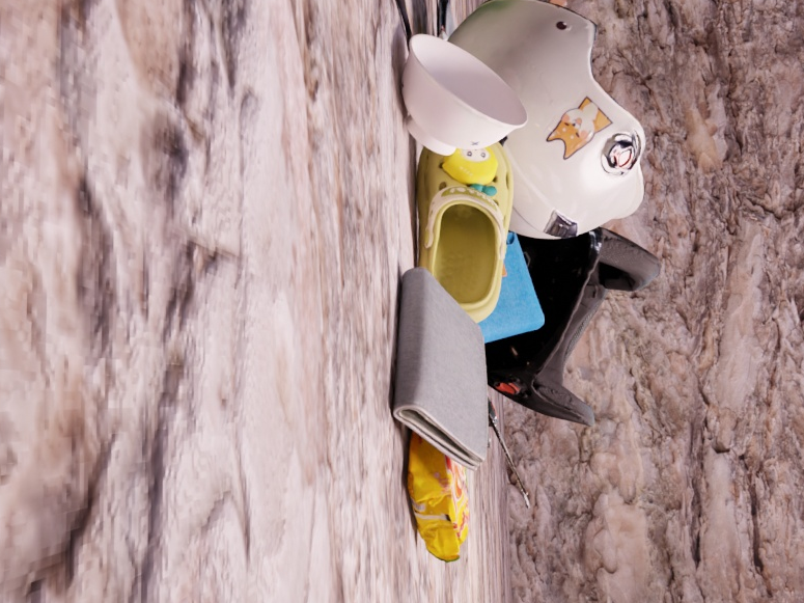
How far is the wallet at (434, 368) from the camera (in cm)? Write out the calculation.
Endpoints: (413, 268), (473, 470)
True span ≈ 16.1 cm
Apparent span = √((473 - 413)² + (470 - 268)²) = 211 px
Focal length ≈ 950 px
Distance from the camera = focal length · true span / apparent span = 950 · 16.1 / 211 = 72.5 cm
